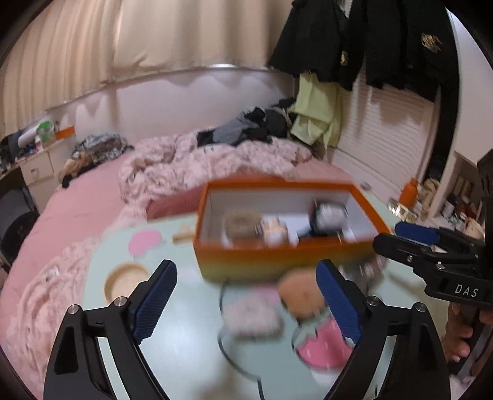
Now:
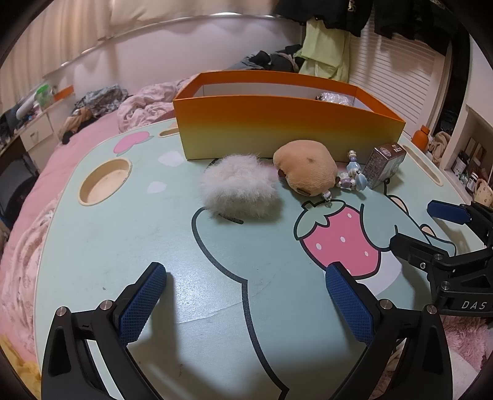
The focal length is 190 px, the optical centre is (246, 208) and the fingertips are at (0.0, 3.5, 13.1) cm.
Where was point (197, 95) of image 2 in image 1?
[207, 214]
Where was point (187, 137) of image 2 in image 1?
[204, 267]
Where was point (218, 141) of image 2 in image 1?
[230, 271]
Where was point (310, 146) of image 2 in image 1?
[306, 282]
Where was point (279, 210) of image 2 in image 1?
[282, 332]
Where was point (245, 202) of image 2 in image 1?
[258, 335]
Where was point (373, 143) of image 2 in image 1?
[359, 257]
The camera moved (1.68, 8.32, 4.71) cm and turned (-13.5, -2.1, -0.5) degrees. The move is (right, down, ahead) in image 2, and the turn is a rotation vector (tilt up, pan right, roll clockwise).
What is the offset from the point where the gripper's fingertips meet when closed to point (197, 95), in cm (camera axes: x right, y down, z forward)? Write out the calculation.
Match in image 1: (207, 214)
Lens distortion: too large to triangulate
Depth by eye ≈ 20.3 cm
Right of the camera ≈ -6.1 cm
Down from the camera ≈ -14.2 cm
Offset = (right, down, depth) − fingertips = (-6.1, -14.2, 20.3) − (0.0, 3.5, 13.1) = (-6.1, -17.7, 7.2) cm
Between the fingers? no
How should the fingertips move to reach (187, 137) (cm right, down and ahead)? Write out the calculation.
Match in image 1: (204, 267)
Lens distortion: too large to triangulate
Depth by eye ≈ 16.0 cm
Right of the camera ≈ -5.4 cm
Down from the camera ≈ -6.6 cm
Offset = (right, down, depth) − fingertips = (-5.4, -6.6, 16.0) − (0.0, 3.5, 13.1) = (-5.4, -10.1, 2.9) cm
Between the fingers? no
